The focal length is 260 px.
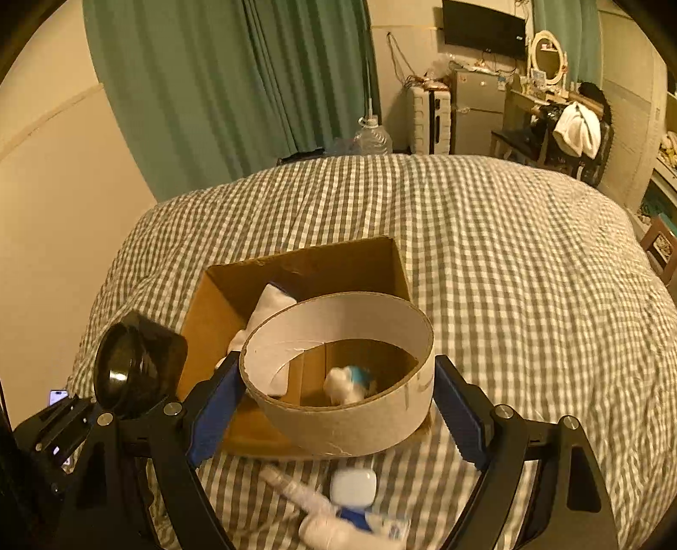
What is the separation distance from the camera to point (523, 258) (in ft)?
1.139

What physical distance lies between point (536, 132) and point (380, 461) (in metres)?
1.770

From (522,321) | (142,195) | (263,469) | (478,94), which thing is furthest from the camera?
(478,94)

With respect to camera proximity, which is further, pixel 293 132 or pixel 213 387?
pixel 293 132

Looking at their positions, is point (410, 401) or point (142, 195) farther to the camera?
point (142, 195)

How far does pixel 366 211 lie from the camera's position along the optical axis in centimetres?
46.2

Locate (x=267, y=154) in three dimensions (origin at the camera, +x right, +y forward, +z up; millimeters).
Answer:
(-565, 1912, 971)

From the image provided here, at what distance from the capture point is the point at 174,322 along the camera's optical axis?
37.8 centimetres

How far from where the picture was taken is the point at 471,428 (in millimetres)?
67

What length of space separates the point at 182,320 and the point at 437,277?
406 millimetres

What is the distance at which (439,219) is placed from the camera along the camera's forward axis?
41.0 cm

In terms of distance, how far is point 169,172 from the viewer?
0.956 metres

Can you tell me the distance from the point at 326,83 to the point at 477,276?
199.8 cm

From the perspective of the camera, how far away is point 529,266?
33.5 centimetres

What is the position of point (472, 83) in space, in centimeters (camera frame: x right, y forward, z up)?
(90.5, 125.8, 131.6)

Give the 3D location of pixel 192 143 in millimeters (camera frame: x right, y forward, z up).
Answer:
(-746, 1086, 686)

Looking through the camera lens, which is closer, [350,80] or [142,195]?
[142,195]

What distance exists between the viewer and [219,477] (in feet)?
0.710

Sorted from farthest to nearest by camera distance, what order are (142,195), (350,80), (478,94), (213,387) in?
(350,80)
(478,94)
(142,195)
(213,387)

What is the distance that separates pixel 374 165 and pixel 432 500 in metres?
0.611

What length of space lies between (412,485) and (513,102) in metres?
2.323

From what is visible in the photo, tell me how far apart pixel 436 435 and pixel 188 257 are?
0.500 m

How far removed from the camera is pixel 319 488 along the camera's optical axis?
21.4 centimetres
